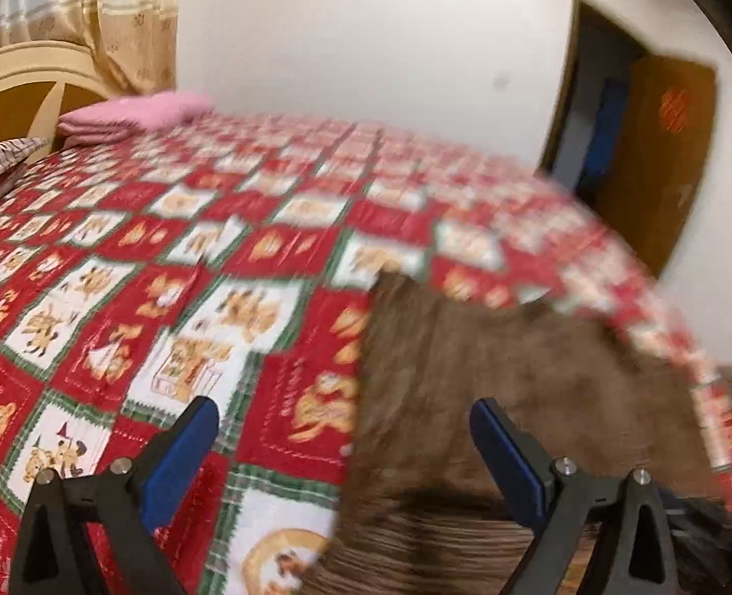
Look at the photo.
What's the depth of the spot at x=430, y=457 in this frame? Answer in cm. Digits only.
14.2
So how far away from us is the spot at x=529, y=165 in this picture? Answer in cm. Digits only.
189.3
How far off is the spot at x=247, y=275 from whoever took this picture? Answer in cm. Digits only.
25.3
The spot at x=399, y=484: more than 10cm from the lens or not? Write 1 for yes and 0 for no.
1
